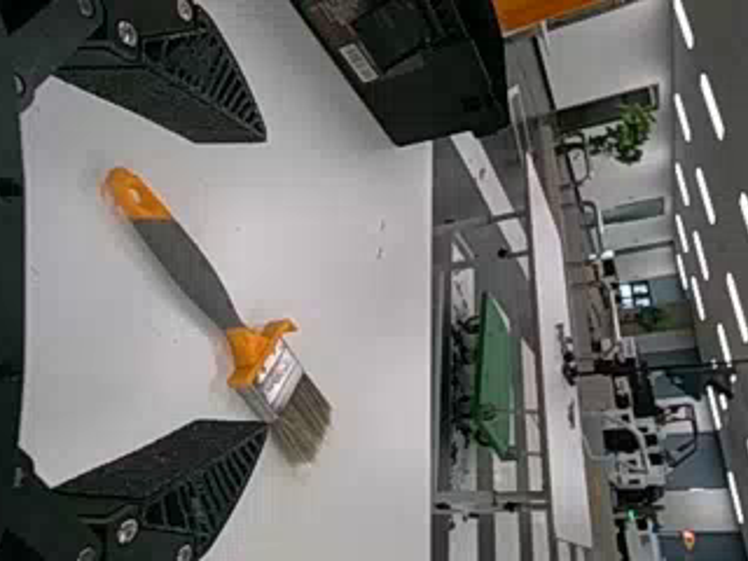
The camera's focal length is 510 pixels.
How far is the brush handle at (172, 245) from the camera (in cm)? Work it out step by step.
Actual size ≈ 11.4 cm
Edges: (115, 171), (236, 329)
Size in the image = sqrt((236 - 115)^2 + (329 - 171)^2) = 199 px
Depth = focal length * actual size / size in the image = 510 * 11.4 / 199 = 29.2 cm
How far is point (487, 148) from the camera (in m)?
4.825
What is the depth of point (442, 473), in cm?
246.5
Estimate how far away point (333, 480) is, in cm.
41.3
